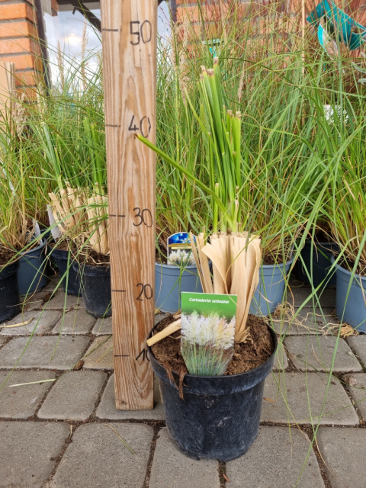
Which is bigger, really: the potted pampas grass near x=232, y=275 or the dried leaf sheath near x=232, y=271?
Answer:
potted pampas grass
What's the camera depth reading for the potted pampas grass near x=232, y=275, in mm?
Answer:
818
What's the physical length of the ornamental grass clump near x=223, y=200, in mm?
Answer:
392
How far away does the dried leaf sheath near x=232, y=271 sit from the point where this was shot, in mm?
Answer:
813
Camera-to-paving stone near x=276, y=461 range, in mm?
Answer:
818
